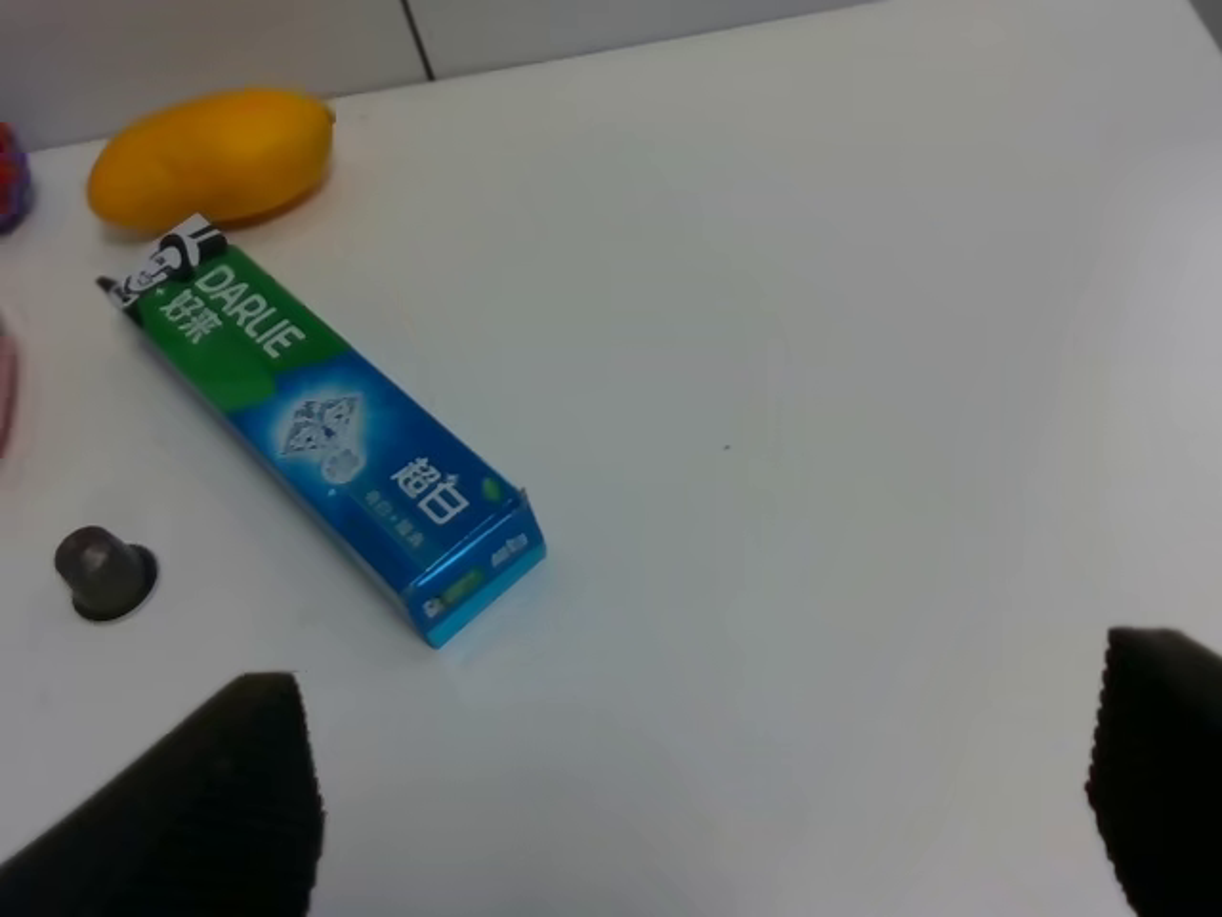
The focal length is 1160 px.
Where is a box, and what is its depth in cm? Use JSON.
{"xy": [430, 520], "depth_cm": 41.3}
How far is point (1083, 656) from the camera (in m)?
0.396
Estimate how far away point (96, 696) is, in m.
0.439
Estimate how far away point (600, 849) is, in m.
0.378
